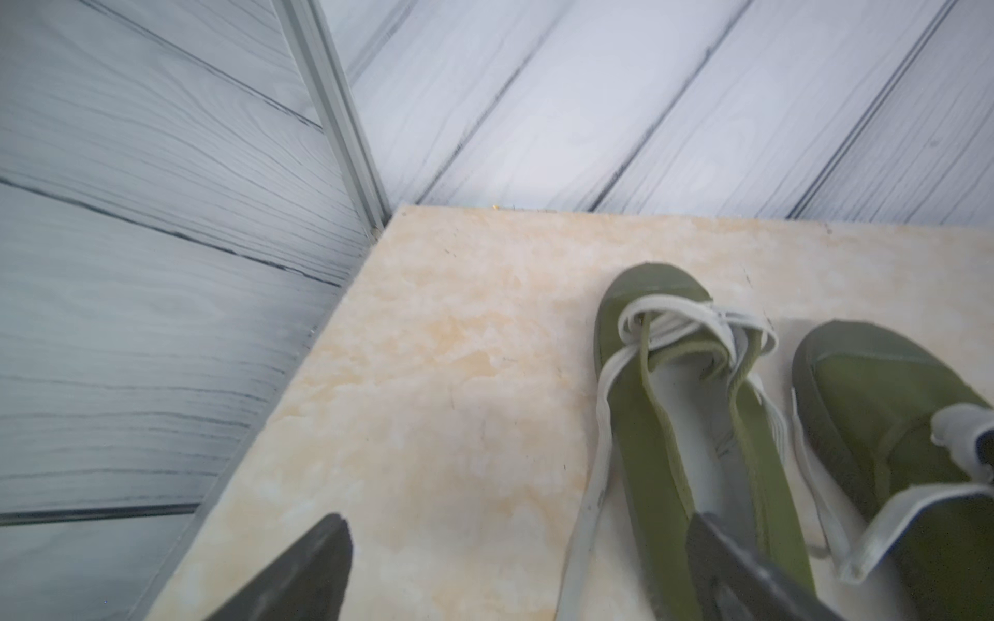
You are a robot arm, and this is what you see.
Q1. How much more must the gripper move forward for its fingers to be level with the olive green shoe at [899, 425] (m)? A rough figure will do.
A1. The olive green shoe at [899, 425]: 0.08 m.

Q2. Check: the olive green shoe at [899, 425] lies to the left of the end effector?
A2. No.

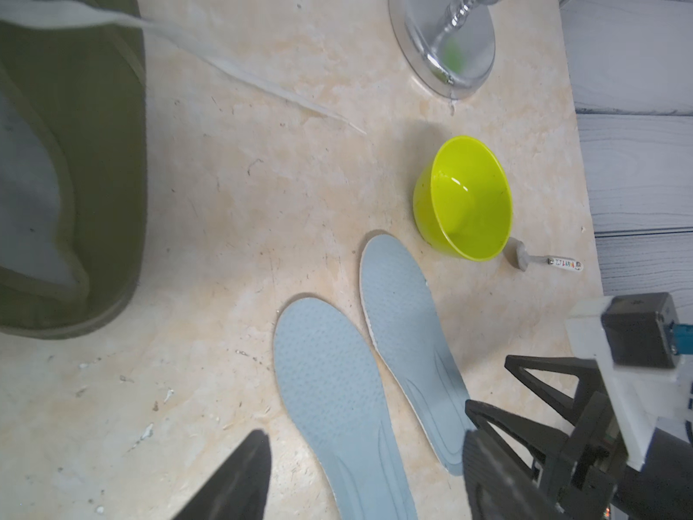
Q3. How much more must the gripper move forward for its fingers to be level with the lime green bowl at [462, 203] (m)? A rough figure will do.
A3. The lime green bowl: 0.26 m.

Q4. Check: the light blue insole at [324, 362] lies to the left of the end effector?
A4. Yes.

